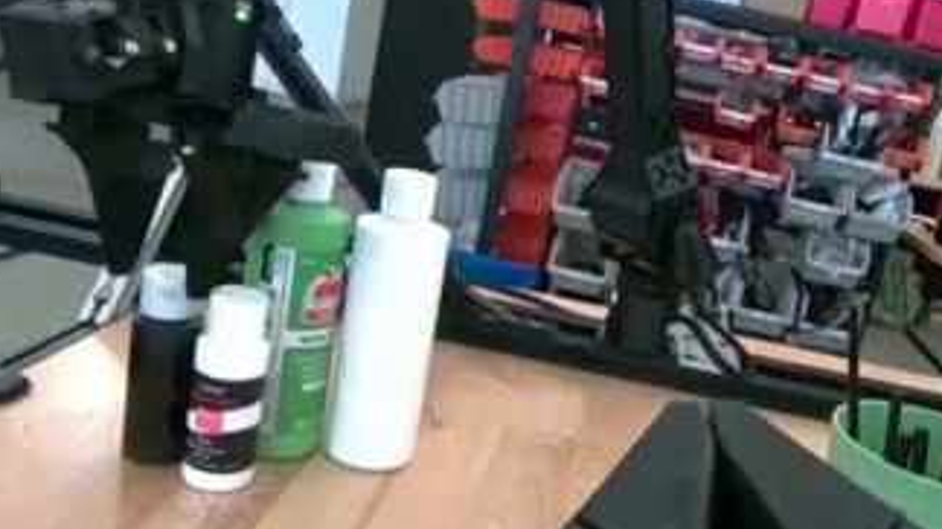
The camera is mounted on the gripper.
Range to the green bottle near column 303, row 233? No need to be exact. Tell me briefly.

The green bottle near column 303, row 233 sits 47 cm from the camera.

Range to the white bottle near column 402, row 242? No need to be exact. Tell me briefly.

The white bottle near column 402, row 242 sits 49 cm from the camera.

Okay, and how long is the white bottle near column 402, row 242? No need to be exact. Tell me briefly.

End to end, the white bottle near column 402, row 242 spans about 16 cm.

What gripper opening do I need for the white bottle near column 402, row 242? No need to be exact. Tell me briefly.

To grasp the white bottle near column 402, row 242, the gripper must open about 5 cm.

